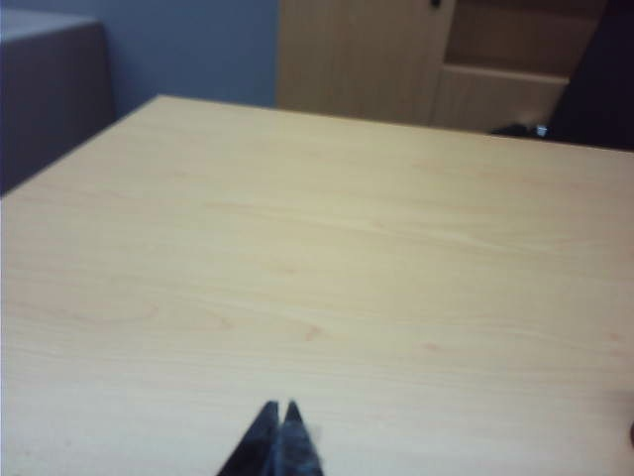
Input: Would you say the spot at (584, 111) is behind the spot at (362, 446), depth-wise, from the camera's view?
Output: Yes.
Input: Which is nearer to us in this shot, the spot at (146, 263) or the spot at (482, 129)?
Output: spot at (146, 263)
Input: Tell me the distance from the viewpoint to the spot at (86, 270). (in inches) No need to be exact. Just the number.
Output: 16
